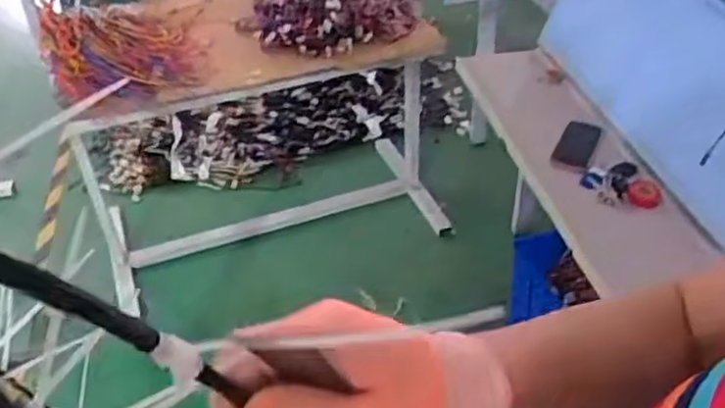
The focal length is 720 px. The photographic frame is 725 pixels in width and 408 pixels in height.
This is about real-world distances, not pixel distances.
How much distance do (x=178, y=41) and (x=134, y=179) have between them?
27.46 inches

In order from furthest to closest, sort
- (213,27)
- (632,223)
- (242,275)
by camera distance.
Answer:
(242,275) > (213,27) > (632,223)

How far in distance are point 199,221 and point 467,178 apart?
2.644 ft

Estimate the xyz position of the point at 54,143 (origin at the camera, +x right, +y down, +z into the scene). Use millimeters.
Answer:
(-930, -182, 2179)

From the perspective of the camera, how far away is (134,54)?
1.56 meters

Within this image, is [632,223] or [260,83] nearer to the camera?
[632,223]

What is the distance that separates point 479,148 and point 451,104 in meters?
0.21

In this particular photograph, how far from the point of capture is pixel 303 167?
7.185 ft

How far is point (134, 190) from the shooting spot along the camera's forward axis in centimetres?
219.2

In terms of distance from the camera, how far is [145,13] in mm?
1700

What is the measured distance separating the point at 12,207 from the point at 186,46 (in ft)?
3.34

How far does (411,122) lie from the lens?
2.31m

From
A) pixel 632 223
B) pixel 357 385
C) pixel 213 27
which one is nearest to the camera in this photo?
pixel 357 385

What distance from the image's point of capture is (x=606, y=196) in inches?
48.44

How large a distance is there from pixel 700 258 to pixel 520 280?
41.4 cm

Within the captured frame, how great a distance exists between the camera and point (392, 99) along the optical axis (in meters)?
2.36

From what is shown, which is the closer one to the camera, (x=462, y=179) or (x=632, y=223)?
(x=632, y=223)

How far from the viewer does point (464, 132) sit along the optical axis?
2.29 m

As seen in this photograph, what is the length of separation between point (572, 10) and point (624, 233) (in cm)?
43.2

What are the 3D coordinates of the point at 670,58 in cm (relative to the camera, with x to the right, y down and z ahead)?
(54.7, -25.8, 128.2)

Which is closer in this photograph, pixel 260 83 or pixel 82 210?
pixel 260 83

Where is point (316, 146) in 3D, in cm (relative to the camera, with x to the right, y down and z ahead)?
(-14.1, -17.8, 223.8)

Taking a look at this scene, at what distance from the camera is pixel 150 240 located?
2107mm
